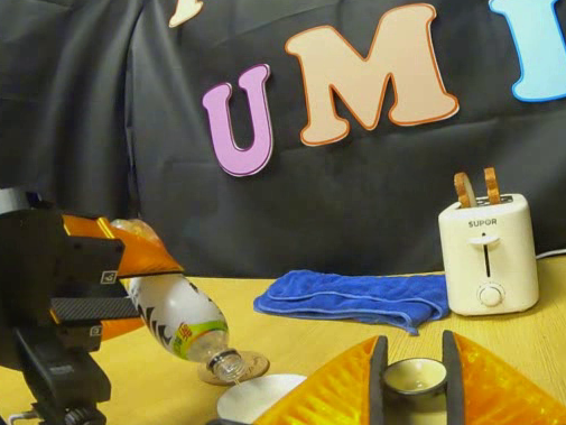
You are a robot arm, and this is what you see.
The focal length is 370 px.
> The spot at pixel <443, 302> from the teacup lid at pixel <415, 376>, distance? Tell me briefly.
Around 0.400 meters.
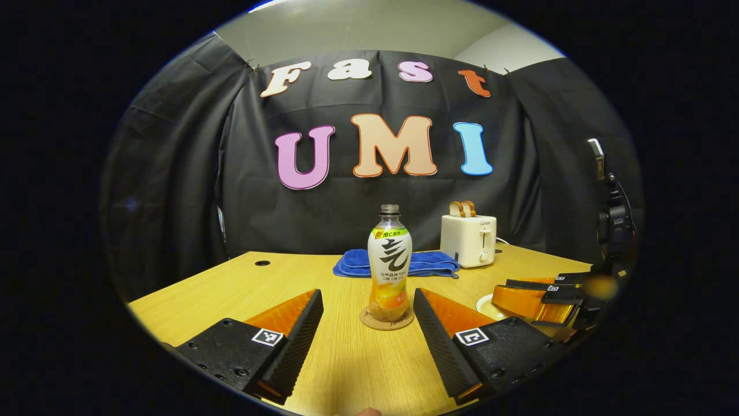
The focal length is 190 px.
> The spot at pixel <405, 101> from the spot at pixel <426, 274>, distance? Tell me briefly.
Around 0.862 meters.
